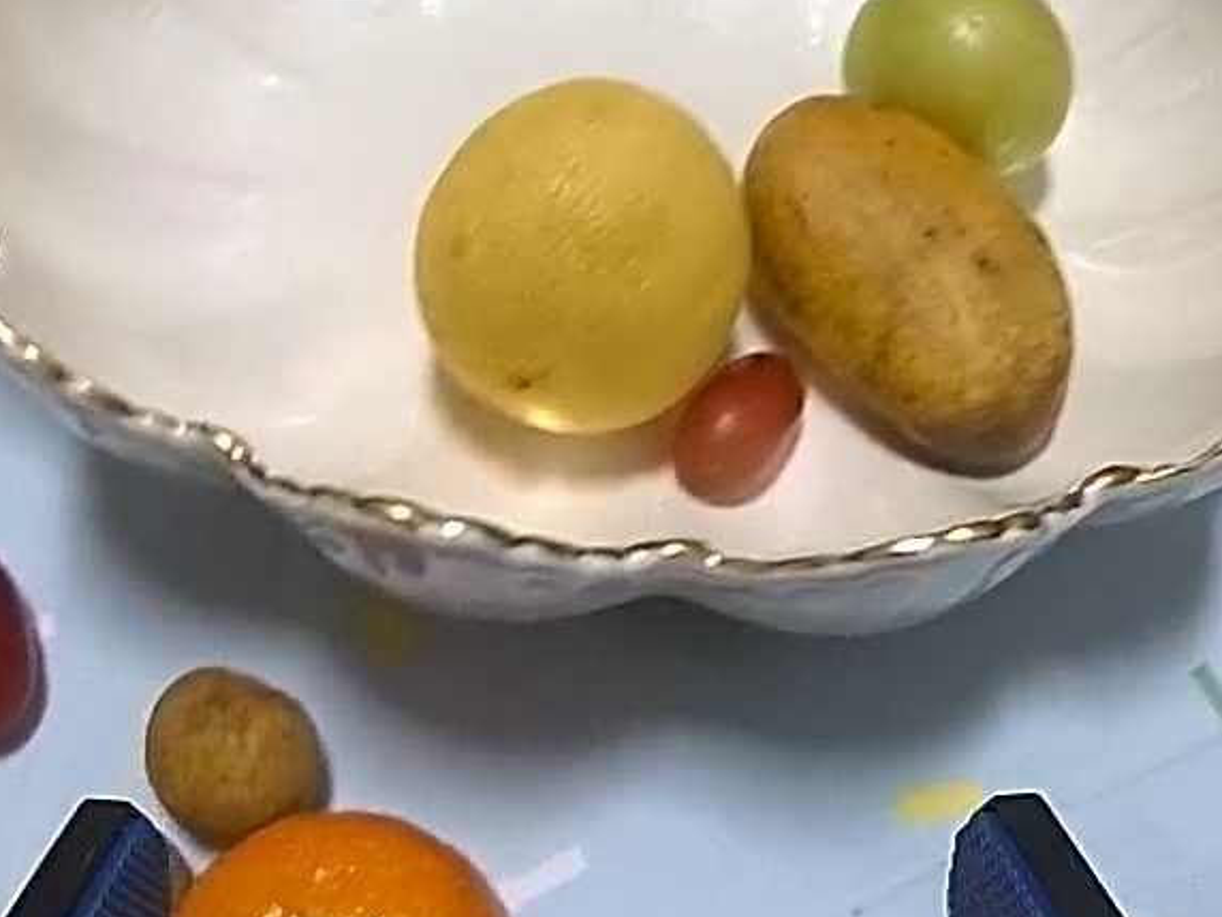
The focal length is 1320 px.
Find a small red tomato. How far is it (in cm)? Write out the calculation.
Pixel: (733, 432)
Endpoints: (682, 487), (796, 373)
Span in pixels = sqrt((796 - 682)**2 + (487 - 373)**2) = 161 px
Actual span ~ 2.8 cm
Distance = focal length * actual span / span in pixels = 1320 * 2.8 / 161 = 23.0 cm
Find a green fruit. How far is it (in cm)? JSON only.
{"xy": [960, 48], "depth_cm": 23.7}
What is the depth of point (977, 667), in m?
0.21
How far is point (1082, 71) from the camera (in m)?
0.28
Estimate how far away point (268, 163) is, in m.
0.27
